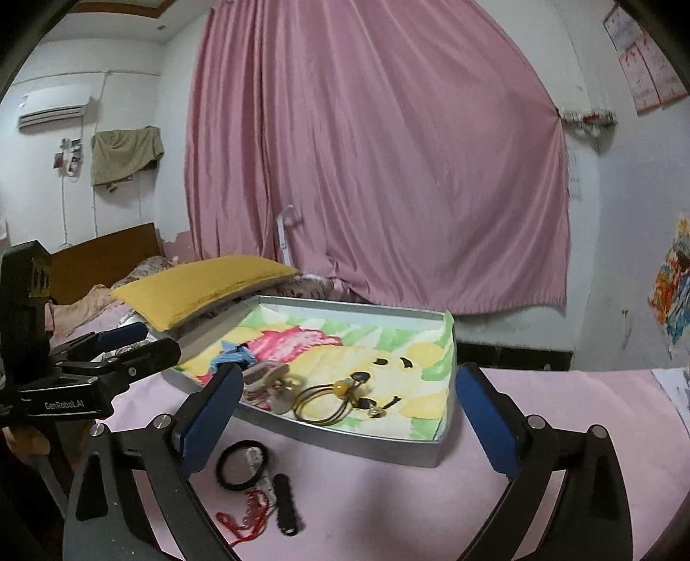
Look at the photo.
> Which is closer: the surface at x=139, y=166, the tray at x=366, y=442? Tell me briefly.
Looks like the tray at x=366, y=442.
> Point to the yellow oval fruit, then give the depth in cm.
There isn't a yellow oval fruit in this view.
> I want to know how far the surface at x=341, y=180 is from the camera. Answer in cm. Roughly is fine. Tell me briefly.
Depth: 131 cm.
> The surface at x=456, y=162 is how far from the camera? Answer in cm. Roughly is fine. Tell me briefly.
Around 104 cm.
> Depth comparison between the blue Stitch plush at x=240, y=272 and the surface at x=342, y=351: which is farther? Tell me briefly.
I can't find the blue Stitch plush in this picture.
